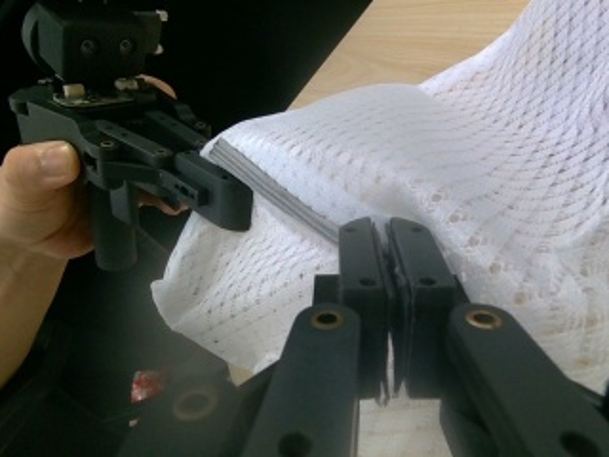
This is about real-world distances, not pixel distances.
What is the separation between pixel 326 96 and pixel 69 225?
0.879 ft

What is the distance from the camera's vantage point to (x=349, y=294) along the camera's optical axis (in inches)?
3.02

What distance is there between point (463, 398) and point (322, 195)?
93 millimetres

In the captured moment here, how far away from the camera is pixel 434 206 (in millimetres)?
123

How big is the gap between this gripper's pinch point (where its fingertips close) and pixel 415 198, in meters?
0.032

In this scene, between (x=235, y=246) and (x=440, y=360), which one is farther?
(x=235, y=246)

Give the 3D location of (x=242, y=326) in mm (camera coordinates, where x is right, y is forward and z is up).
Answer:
(-25, 171, -40)

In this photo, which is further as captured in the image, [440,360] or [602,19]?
[602,19]

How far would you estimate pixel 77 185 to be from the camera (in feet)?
0.785

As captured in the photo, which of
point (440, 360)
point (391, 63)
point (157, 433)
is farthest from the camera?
point (391, 63)

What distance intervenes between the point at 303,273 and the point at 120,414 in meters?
1.537

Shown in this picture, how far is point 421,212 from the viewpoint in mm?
124

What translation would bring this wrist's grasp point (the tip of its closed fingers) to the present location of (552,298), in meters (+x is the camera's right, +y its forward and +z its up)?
(0.053, 0.004, -0.014)

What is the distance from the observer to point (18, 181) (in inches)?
8.21

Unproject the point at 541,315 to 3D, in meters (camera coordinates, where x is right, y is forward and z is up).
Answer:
(0.066, 0.108, -0.024)

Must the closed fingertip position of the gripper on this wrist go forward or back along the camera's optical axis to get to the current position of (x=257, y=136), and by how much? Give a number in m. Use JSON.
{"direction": "forward", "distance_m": 0.054}

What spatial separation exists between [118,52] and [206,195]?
10.6cm

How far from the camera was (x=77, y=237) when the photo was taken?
26.5 cm

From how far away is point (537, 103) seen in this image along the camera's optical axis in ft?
0.612

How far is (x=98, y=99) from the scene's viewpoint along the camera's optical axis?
217mm

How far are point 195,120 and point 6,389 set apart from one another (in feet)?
0.905

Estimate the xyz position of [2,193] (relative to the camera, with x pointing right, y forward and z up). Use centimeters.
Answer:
(-14.9, 21.9, 1.8)

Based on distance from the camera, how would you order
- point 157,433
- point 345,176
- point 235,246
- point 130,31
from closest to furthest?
point 157,433
point 345,176
point 235,246
point 130,31

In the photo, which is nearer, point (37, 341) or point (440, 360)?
point (440, 360)

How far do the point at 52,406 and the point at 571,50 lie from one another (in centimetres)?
46.9

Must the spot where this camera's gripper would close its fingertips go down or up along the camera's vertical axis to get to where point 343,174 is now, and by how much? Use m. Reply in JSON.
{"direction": "up", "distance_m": 0.026}

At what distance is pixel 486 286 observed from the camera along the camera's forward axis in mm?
105
